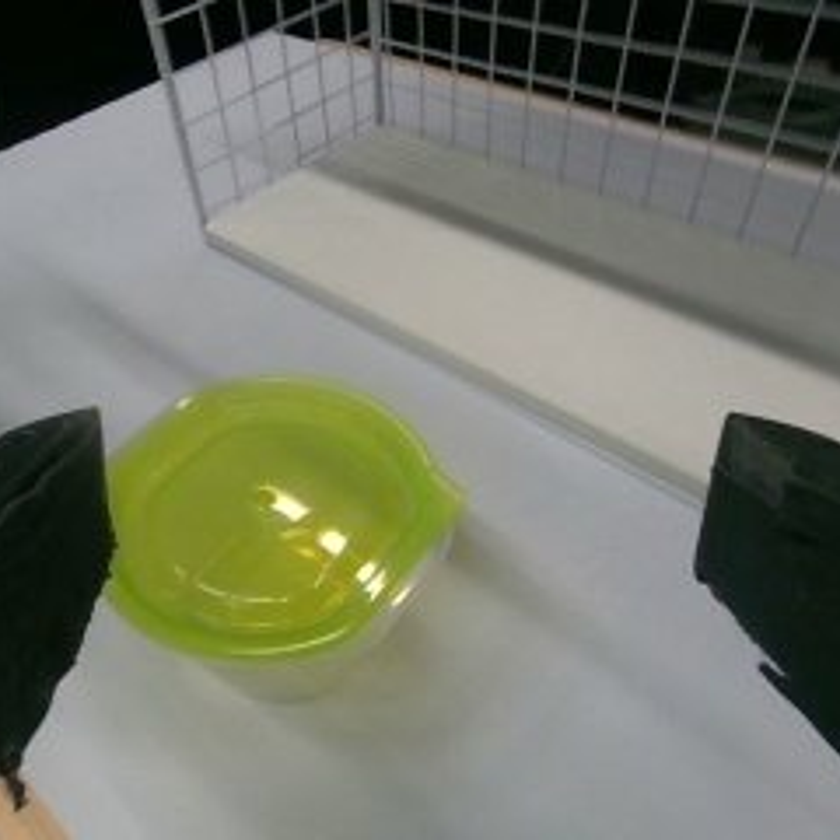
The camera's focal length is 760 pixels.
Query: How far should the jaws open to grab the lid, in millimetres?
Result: The lid: about 100 mm.
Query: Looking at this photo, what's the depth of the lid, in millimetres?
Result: Depth: 240 mm.
